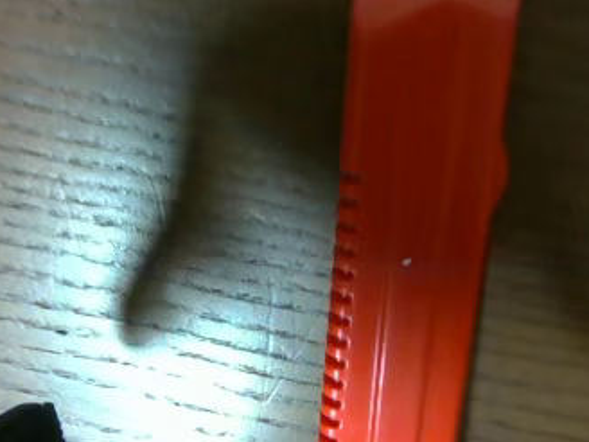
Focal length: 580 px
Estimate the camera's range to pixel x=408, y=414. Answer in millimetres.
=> 101 mm
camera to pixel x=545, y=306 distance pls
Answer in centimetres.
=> 10.5 cm
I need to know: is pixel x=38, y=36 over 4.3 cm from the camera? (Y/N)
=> Y
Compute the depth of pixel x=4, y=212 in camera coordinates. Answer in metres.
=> 0.110 m
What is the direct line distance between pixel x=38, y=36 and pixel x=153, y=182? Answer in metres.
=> 0.030 m
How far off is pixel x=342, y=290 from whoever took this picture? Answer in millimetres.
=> 97 mm
